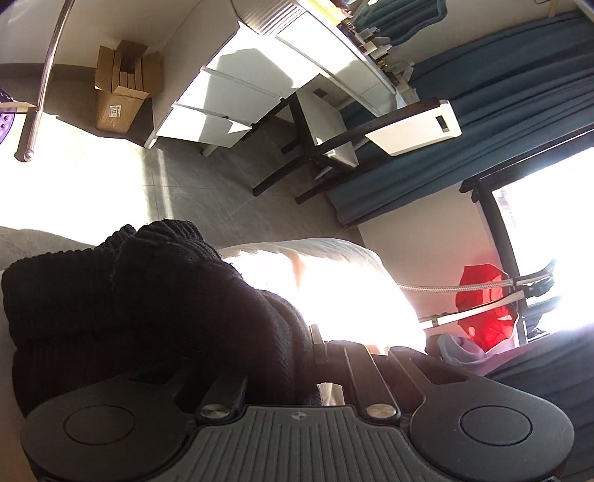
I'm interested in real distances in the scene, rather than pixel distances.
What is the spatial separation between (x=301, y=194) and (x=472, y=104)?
1220 mm

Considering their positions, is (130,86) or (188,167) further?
(188,167)

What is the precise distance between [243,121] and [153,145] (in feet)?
1.302

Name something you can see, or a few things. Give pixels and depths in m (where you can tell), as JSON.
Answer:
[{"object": "black knitted garment", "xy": [144, 308]}, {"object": "cardboard box", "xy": [121, 92], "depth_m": 0.745}, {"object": "black-legged stool", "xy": [319, 126], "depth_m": 1.242}]

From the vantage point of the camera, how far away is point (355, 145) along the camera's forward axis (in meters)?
1.616

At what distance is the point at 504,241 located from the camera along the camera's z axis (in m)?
1.365

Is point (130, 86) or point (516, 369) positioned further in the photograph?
point (516, 369)

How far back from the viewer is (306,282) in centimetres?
39.0

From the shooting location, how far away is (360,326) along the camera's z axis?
1.416 ft

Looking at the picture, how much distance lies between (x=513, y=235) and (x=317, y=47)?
4.971 ft

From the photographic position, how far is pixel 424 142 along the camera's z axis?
113.2 cm

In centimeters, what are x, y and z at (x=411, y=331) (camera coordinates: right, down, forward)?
(24.0, 18.7, 53.5)

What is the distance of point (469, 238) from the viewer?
1.448m

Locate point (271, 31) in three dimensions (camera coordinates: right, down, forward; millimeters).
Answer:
(-73, -612, 655)

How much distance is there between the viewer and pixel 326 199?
6.213ft

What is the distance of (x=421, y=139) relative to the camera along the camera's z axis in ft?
3.617

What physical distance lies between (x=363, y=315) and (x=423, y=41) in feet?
5.479
